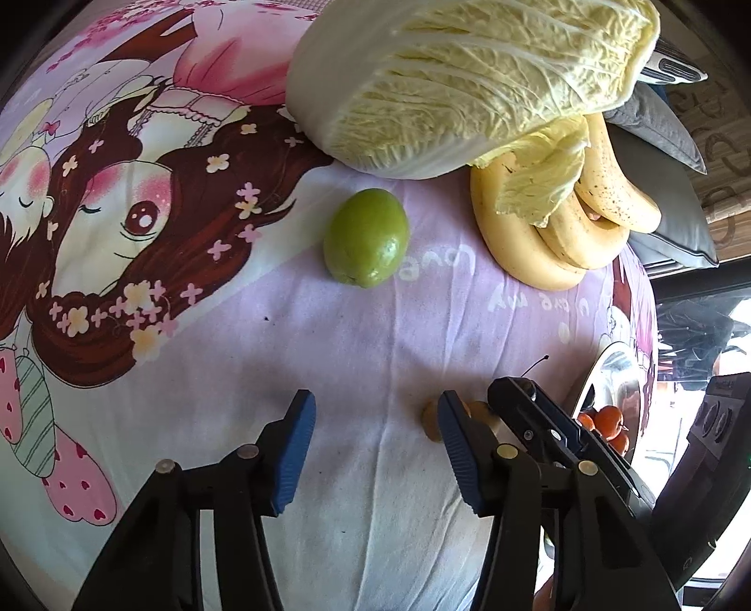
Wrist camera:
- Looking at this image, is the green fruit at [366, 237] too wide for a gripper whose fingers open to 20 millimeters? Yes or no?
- Yes.
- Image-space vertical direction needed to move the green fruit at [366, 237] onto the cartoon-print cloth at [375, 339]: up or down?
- Down.
